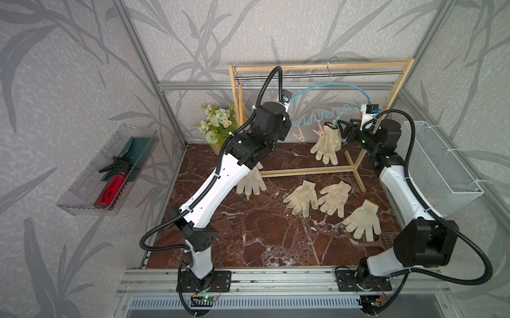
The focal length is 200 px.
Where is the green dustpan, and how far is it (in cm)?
(136, 152), 78.2 cm
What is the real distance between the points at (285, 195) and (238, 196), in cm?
23.8
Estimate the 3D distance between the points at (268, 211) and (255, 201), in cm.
8.3
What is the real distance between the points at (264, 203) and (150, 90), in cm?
77.5
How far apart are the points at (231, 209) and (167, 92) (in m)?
0.68
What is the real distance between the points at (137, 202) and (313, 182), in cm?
83.0
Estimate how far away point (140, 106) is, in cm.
87.3
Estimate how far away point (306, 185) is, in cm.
102.3
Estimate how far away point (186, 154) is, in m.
1.18
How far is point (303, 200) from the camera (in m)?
0.97
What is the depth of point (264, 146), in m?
0.48
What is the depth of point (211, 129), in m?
0.92
